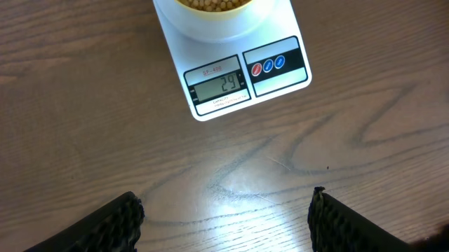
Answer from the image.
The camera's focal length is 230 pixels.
Question: So how far away from us is the pale yellow bowl @ (225,15) in this picture (inches)?
Answer: 8.2 in

Question: How far ahead of the fingertips, along the approach axis, is the white scale @ (242,66) (inches)?
Answer: 7.9 in

Question: To point directly at the white scale @ (242,66), which way does the arm need to shift in the wrist camera view, upward or downward?
Answer: up

Question: Looking through the wrist camera, do I go up or down to face the pale yellow bowl @ (225,15) head-on?
Answer: up

Question: Measure the sideways offset of the white scale @ (242,66) from the jaws. Answer in inches.
Answer: 0.7 in to the right

Question: how far do I still have to push forward to be even with the grey display @ (223,85)
Answer in inches.
Answer: 7.6 in

